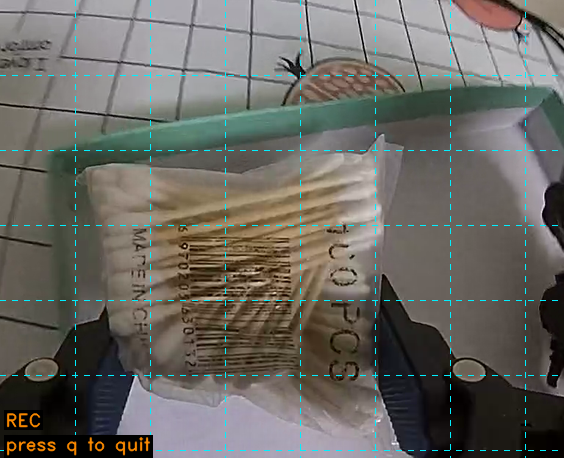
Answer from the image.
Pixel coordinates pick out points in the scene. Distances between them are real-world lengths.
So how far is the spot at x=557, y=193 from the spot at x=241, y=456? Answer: Roughly 15.2 cm
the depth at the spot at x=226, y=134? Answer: Roughly 14.9 cm
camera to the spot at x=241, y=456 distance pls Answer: Roughly 13.1 cm
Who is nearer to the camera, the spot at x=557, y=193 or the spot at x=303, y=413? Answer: The spot at x=303, y=413
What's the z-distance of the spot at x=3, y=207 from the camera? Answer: Roughly 14.5 cm
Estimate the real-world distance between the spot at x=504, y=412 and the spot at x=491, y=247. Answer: Roughly 12.4 cm
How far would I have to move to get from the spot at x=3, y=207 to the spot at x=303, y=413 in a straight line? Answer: Roughly 12.6 cm
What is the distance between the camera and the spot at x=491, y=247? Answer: Roughly 18.0 cm
